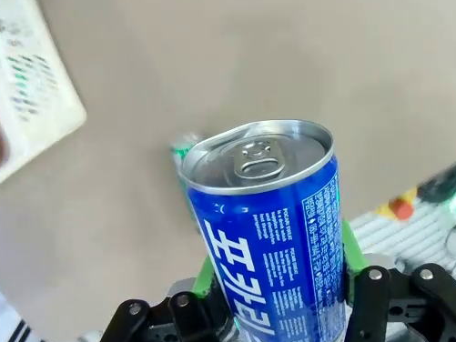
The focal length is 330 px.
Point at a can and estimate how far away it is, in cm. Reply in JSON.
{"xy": [261, 178], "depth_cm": 9.6}
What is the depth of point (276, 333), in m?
0.11
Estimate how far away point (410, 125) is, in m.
0.47
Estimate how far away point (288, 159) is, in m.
0.10
